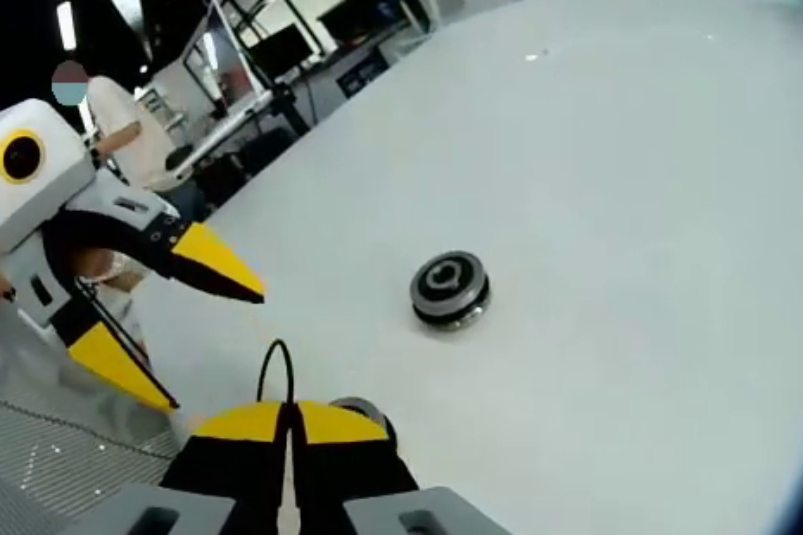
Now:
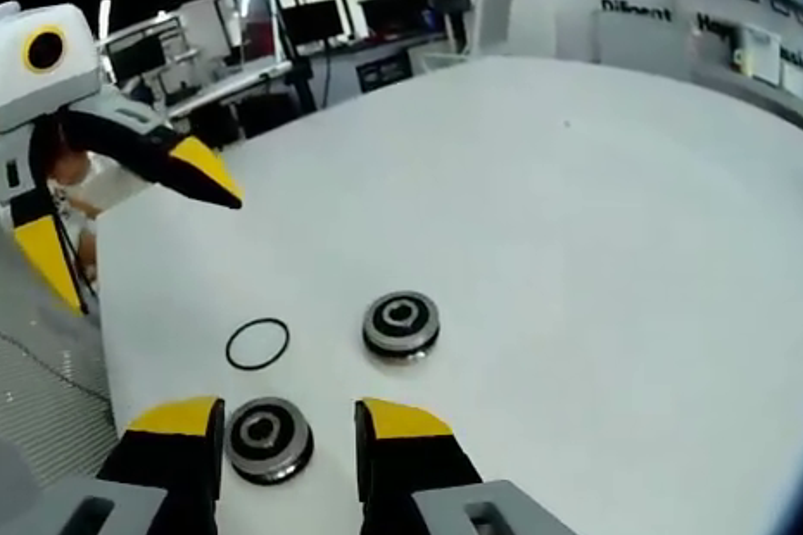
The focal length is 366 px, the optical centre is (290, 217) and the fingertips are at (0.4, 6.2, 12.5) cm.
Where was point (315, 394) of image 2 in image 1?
[378, 381]
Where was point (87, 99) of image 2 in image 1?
[84, 191]
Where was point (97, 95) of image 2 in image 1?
[94, 185]
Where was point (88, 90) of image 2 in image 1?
[83, 182]
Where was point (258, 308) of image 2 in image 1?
[302, 320]
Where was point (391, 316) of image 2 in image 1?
[435, 281]
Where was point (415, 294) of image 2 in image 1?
[453, 253]
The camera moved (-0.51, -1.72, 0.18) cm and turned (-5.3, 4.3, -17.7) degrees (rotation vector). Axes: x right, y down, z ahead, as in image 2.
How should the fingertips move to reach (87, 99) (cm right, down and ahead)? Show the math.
Match in image 1: (84, 191)
Lens distortion: too large to triangulate
Depth by eye ≈ 19.3 cm
Right of the camera ≈ -12.6 cm
Down from the camera ≈ -7.3 cm
From the fingertips = (right, down, depth) - fingertips = (-12.6, -7.3, 19.3) - (0.4, 6.2, 12.5) = (-13.0, -13.5, 6.8) cm
Would the fingertips close on that exact spot? no
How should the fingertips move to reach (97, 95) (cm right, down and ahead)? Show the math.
Match in image 1: (94, 185)
Lens distortion: too large to triangulate
Depth by eye ≈ 19.8 cm
Right of the camera ≈ -12.1 cm
Down from the camera ≈ -7.6 cm
From the fingertips = (right, down, depth) - fingertips = (-12.1, -7.6, 19.8) - (0.4, 6.2, 12.5) = (-12.5, -13.8, 7.3) cm
Would the fingertips close on that exact spot? no
